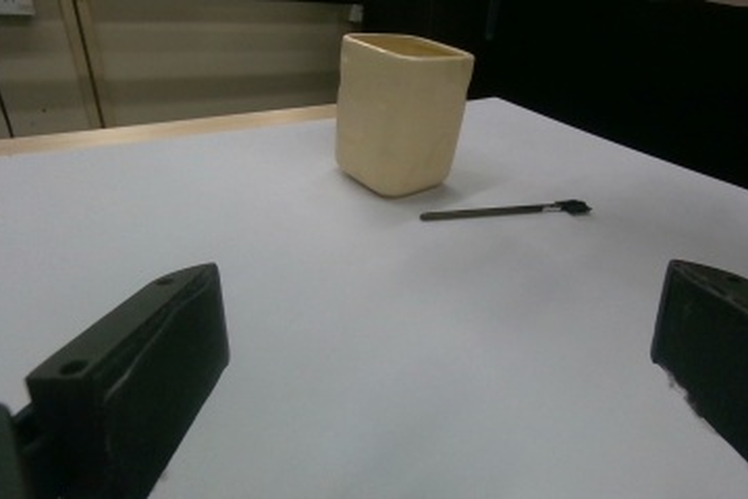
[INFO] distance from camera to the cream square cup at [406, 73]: 308 millimetres
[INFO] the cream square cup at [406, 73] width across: 99 millimetres
